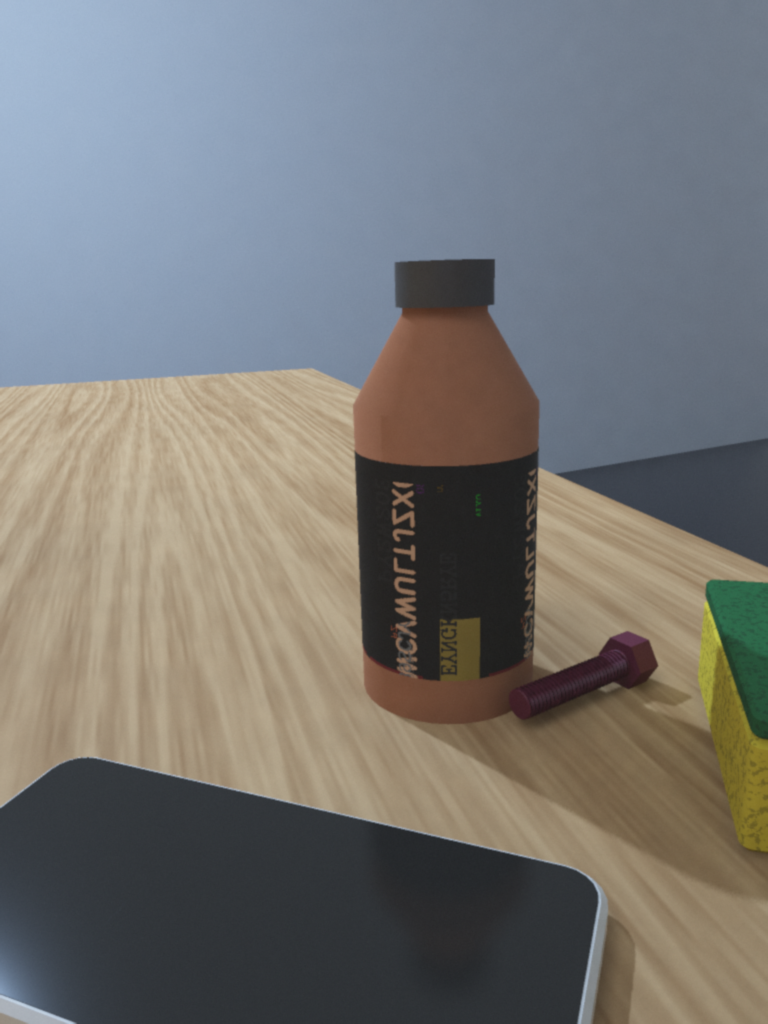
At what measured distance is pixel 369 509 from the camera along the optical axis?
0.244 m

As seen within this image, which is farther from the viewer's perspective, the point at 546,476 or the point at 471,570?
the point at 546,476

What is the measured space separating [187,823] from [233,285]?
3.404 metres

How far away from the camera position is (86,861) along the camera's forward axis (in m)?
0.183

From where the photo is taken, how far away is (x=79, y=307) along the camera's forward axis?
3.128 meters

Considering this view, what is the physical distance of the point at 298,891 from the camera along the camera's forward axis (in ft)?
0.563

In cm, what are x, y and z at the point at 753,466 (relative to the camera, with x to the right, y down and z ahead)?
(207.0, -25.5, 446.4)

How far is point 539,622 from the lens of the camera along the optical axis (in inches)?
12.61

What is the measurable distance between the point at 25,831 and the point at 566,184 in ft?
14.191

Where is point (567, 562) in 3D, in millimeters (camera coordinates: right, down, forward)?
(89, 24, 386)

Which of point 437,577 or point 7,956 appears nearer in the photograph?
point 7,956

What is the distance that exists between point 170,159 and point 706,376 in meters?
3.291

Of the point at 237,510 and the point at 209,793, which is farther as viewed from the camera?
the point at 237,510

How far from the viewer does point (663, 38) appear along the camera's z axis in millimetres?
4087

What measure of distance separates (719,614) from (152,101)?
3.414 m

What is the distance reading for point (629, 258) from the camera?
14.181 feet

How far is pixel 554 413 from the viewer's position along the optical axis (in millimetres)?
4337
